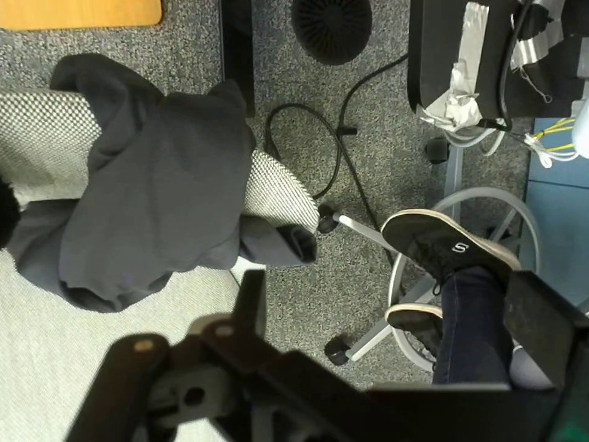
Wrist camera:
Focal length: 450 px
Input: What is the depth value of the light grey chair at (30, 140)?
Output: 25.5 centimetres
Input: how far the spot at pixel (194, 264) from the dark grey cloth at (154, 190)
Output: 7.8 centimetres
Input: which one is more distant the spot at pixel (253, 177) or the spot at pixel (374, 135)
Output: the spot at pixel (374, 135)
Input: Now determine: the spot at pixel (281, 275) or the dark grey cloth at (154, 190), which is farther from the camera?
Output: the spot at pixel (281, 275)
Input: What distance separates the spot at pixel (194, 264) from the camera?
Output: 33.4 centimetres
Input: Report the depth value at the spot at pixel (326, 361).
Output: 144.3 centimetres
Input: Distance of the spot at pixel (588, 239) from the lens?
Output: 131.4 centimetres
